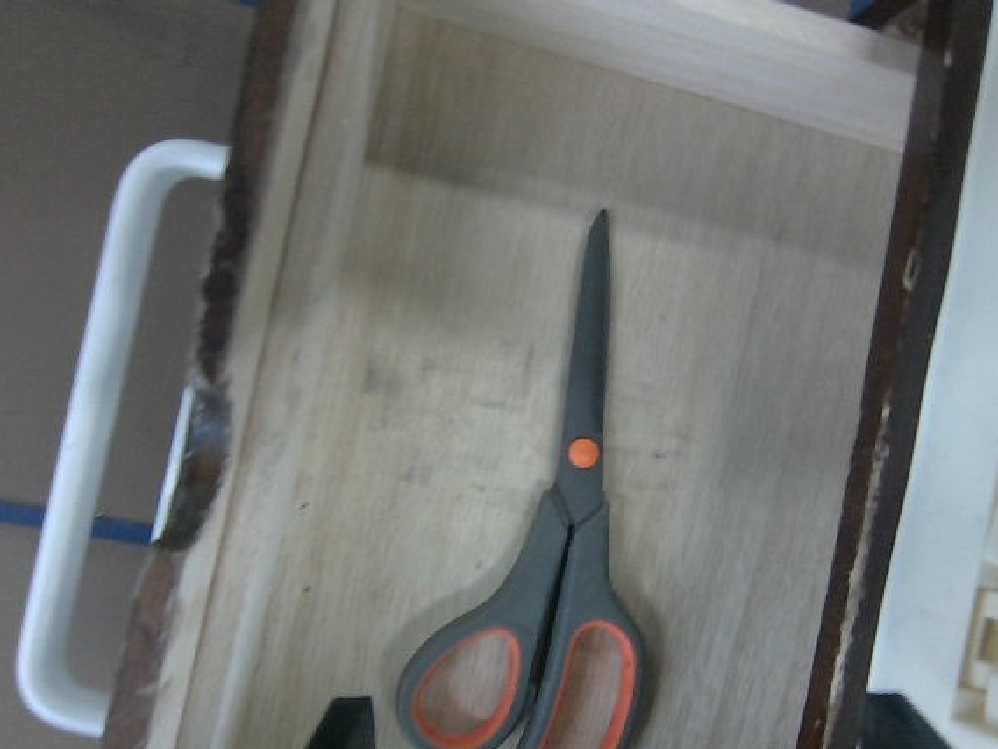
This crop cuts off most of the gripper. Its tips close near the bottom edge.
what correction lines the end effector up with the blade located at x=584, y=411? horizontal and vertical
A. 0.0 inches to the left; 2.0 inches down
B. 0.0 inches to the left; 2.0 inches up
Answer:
B.
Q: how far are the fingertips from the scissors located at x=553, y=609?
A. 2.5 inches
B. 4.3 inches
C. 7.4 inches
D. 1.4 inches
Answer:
B.
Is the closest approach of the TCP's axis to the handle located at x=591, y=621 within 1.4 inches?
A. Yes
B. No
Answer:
A.
